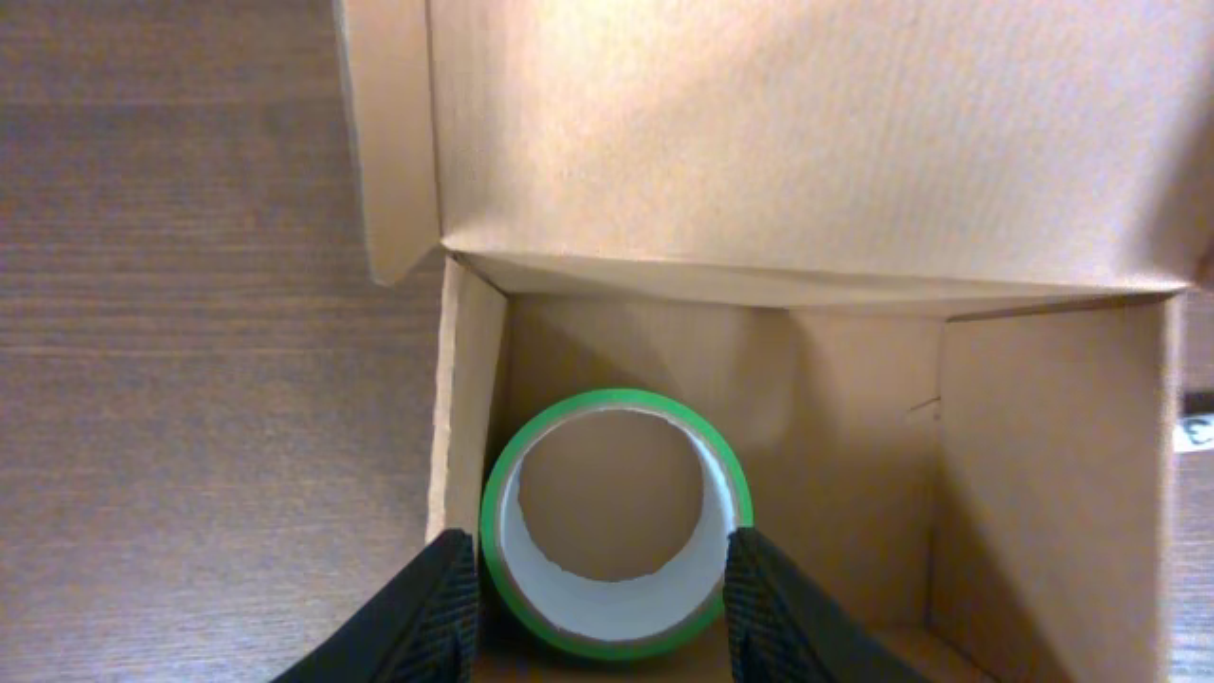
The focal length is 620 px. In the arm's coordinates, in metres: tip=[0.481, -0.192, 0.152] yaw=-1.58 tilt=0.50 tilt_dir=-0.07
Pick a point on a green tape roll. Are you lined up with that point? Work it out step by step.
Green tape roll: pixel (609, 619)
Spot straight below the gripper: (593, 440)
Offset right in the image ≈ 0.007 m
Offset up in the image ≈ -0.059 m
Image right, in the arm's axes = (cos(yaw), sin(yaw)) = (cos(-1.58), sin(-1.58)) = (-0.009, -1.000)
Image up, in the arm's axes = (-sin(yaw), cos(yaw)) = (1.000, -0.009)
Move = offset right × image right + offset up × image up = 0.007 × (-0.009, -1.000) + (-0.059) × (1.000, -0.009) = (-0.059, -0.006) m
Target = tip + move = (0.481, -0.192) + (-0.059, -0.006) = (0.422, -0.198) m
Length of the move = √((-0.059)² + (-0.006)²) = 0.059 m
Lined up (within 0.02 m)? 0.059 ≥ 0.02, so no
